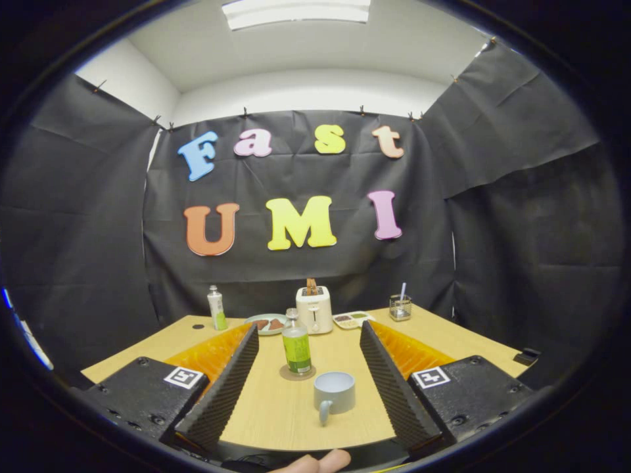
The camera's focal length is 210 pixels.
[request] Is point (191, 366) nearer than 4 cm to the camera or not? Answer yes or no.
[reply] No
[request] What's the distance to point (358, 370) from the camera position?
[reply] Approx. 41.7 cm
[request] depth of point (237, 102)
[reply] Approx. 116.7 cm
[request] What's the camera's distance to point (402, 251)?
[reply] Approx. 109.4 cm
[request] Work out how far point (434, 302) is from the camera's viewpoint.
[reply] Approx. 107.0 cm
